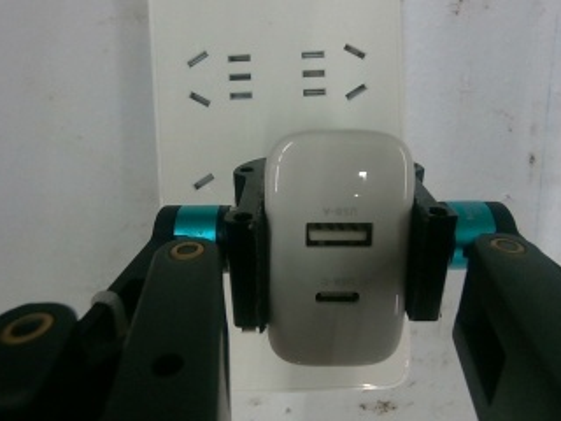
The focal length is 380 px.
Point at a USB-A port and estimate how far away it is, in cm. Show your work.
Position in the image: (328, 234)
Edge pixels: (307, 235), (370, 235)
Size in pixels = 370 − 307 = 63 px
Real size ≈ 1.5 cm
Depth = focal length × real size ÷ size in pixels = 380 × 1.5 ÷ 63 = 9.0 cm
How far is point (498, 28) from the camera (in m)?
0.157
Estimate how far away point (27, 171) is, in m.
0.163
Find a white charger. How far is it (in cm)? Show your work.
Position in the image: (339, 179)
Edge pixels: (340, 130), (340, 363)
Size in pixels = 363 − 130 = 233 px
Real size ≈ 5.8 cm
Depth = focal length × real size ÷ size in pixels = 380 × 5.8 ÷ 233 = 9.5 cm
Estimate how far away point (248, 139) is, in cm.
13.1
